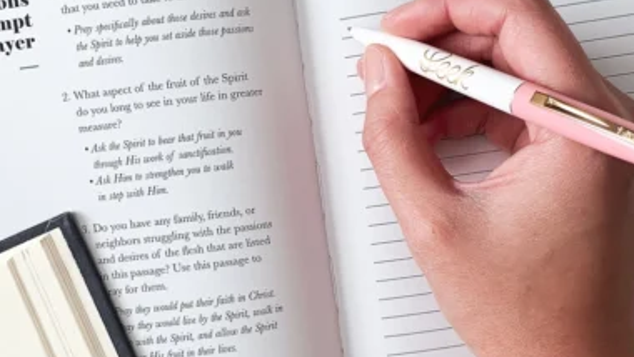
Distance of the white pen grip from the lens? Give it in millimetres. Answer in a sentence.
Answer: Along the camera's viewing axis, the white pen grip is 579 mm out.
Distance of the open journal @ (291, 186) from the lens? Give it in millimetres. Answer in a sentence.
Answer: Along the camera's viewing axis, the open journal @ (291, 186) is 624 mm out.
Distance of the lined notebook page @ (633, 45) from the lens? Give it in millimetres. Answer in a sentence.
Answer: Along the camera's viewing axis, the lined notebook page @ (633, 45) is 628 mm out.
Distance of the pen clip from the lens? Give it in millimetres. Answer in a sentence.
Answer: Along the camera's viewing axis, the pen clip is 543 mm out.
